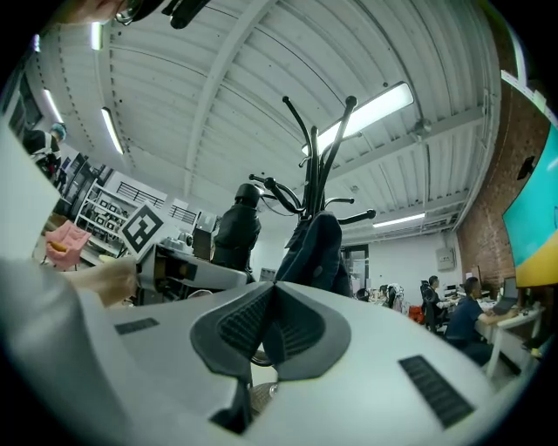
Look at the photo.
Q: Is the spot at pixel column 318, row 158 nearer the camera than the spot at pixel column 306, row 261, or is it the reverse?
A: The spot at pixel column 306, row 261.
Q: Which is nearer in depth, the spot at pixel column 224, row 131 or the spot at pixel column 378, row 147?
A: The spot at pixel column 378, row 147.
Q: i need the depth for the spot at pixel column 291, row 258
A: About 0.20 metres.
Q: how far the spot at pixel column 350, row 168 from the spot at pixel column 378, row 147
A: About 0.50 metres.
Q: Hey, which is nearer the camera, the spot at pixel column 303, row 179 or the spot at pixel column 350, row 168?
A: The spot at pixel column 350, row 168.
